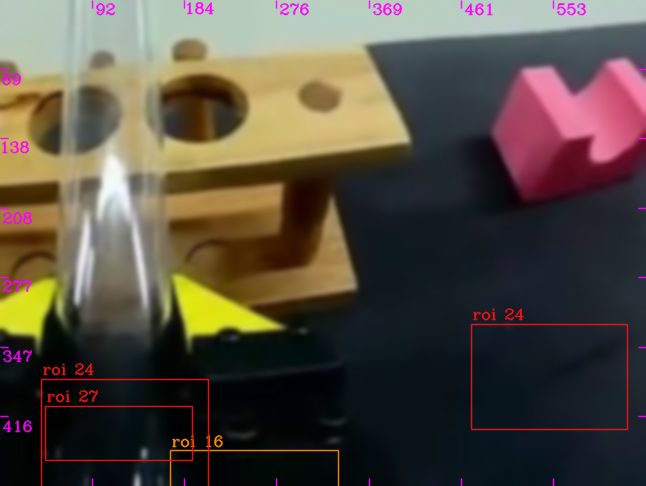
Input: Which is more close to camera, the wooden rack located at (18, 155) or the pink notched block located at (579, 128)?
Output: wooden rack
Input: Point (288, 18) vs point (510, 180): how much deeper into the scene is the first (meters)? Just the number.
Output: 1.410
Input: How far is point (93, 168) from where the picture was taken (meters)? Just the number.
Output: 0.090
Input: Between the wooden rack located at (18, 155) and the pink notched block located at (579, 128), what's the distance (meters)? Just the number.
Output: 0.198
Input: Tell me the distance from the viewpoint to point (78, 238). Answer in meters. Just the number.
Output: 0.090
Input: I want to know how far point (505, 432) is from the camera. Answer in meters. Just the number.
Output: 0.166
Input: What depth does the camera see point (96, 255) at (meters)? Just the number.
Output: 0.091
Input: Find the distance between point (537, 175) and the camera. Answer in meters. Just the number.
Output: 0.208
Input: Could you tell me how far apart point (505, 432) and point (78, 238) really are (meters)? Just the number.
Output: 0.149
